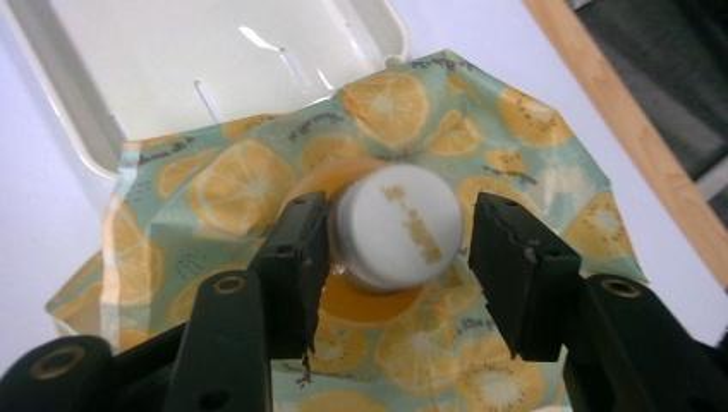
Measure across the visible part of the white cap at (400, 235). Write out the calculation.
True size ≈ 3.2 cm
Edge pixels: (379, 171), (417, 283)
Size in pixels = √((417 − 379)² + (283 − 171)²) = 118 px
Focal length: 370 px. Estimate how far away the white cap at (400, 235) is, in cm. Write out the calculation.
Distance = focal length × true size / size in pixels = 370 × 3.2 / 118 = 10.0 cm
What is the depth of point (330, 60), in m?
0.271
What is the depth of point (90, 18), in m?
0.235
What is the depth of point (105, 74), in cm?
23.2
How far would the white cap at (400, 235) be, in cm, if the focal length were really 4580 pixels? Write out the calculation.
Distance = focal length × true size / size in pixels = 4580 × 3.2 / 118 = 124.2 cm
